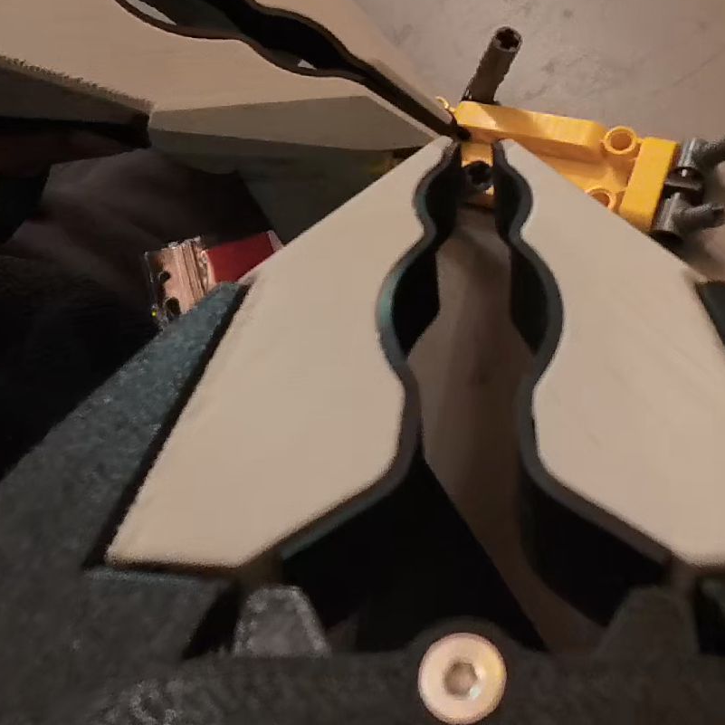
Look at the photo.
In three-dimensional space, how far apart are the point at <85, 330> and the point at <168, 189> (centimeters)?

It comes to 6.4 centimeters.

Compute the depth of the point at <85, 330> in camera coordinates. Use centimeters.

Depth: 26.3 centimeters.

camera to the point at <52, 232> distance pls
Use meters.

The depth is 0.267 meters.

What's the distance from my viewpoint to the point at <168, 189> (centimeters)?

22.4 centimeters from the camera.

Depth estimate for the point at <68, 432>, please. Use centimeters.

That's 8.5 centimeters.

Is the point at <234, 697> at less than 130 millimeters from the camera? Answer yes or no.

yes

